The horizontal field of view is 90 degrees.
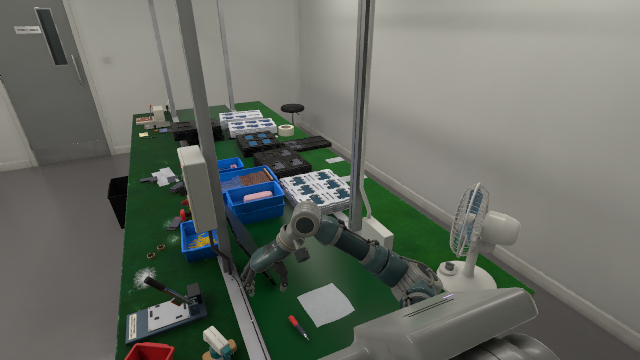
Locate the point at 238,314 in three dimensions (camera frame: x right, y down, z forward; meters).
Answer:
(-0.275, 0.453, 1.082)

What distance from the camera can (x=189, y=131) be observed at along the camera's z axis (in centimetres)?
248.5

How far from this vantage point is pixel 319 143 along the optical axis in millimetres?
2472

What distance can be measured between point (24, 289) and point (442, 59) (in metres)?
3.454

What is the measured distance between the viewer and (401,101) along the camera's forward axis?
308.5 cm

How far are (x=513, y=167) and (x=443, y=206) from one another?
0.774 m

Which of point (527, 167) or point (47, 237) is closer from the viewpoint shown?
point (527, 167)

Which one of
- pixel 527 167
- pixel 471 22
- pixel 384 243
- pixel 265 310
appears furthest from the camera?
pixel 471 22

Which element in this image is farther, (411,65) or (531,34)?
(411,65)

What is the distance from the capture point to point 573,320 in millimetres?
1946

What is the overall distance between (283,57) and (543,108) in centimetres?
375.0

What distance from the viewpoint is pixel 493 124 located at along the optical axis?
7.456 ft

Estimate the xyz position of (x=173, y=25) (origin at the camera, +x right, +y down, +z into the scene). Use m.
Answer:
(-1.856, -1.958, 4.068)

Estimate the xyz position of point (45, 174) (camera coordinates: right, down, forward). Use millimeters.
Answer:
(-3245, -65, 3795)

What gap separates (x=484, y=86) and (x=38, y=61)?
461.0cm

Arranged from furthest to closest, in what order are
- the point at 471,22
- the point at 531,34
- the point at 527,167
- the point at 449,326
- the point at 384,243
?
the point at 471,22 → the point at 527,167 → the point at 531,34 → the point at 384,243 → the point at 449,326

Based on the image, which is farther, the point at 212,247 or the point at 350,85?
the point at 350,85

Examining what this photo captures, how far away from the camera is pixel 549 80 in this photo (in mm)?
1893

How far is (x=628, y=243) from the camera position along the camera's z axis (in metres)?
1.712

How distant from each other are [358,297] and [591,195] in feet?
5.216

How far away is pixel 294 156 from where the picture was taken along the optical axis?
211.2 centimetres

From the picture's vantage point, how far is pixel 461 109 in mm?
2489

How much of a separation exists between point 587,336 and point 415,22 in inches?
98.92
